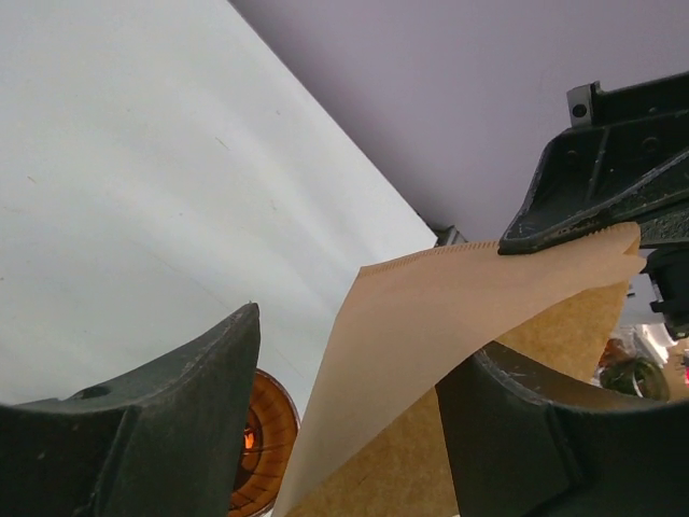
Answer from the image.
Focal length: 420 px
> how far till the fingertips are even with the paper at pixel column 460, row 282
Round it. Spell it out.
One centimetre
> How should I move, left or right, to get my gripper in line with the paper at pixel column 460, row 282?
Right
